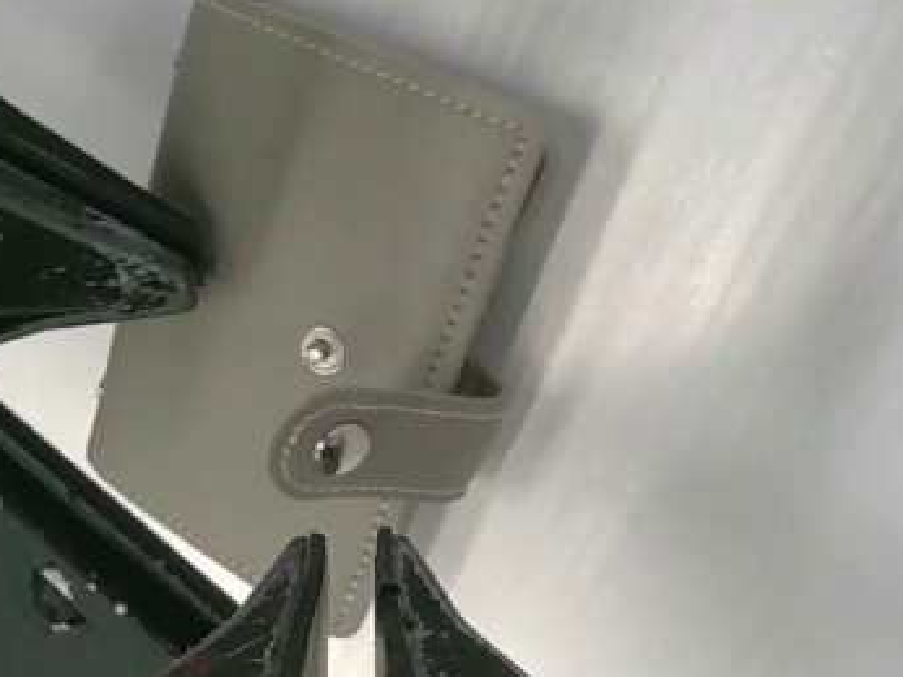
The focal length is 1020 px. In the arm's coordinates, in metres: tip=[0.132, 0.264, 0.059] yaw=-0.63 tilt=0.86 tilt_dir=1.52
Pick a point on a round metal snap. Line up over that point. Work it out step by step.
Round metal snap: pixel (344, 446)
Where the gripper would land: (462, 502)
Offset right in the picture: about -0.009 m
Offset up in the picture: about 0.013 m
Picture right, in the arm's axes = (cos(yaw), sin(yaw)) = (cos(-0.63), sin(-0.63)) = (0.808, -0.589)
Picture up, in the arm's axes = (-sin(yaw), cos(yaw)) = (0.589, 0.808)
Move = offset right * picture right + offset up * picture up = -0.009 * (0.808, -0.589) + 0.013 * (0.589, 0.808) = (0.000, 0.016) m
Goal = tip + move = (0.132, 0.264) + (0.000, 0.016) = (0.132, 0.280) m
Distance to move = sqrt(0.000^2 + 0.016^2) = 0.016 m
Already lined up (within 0.02 m)? 0.016 < 0.02, so yes
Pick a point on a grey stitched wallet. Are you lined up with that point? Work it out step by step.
Grey stitched wallet: pixel (357, 180)
Where the gripper would land: (462, 502)
Offset right in the picture: about -0.016 m
Offset up in the picture: about 0.055 m
Picture right, in the arm's axes = (cos(yaw), sin(yaw)) = (cos(-0.63), sin(-0.63)) = (0.808, -0.589)
Picture up, in the arm's axes = (-sin(yaw), cos(yaw)) = (0.589, 0.808)
Move = offset right * picture right + offset up * picture up = -0.016 * (0.808, -0.589) + 0.055 * (0.589, 0.808) = (0.019, 0.054) m
Goal = tip + move = (0.132, 0.264) + (0.019, 0.054) = (0.151, 0.318) m
Distance to move = sqrt(0.019^2 + 0.054^2) = 0.057 m
Lined up (within 0.02 m)? 0.057 >= 0.02, so no
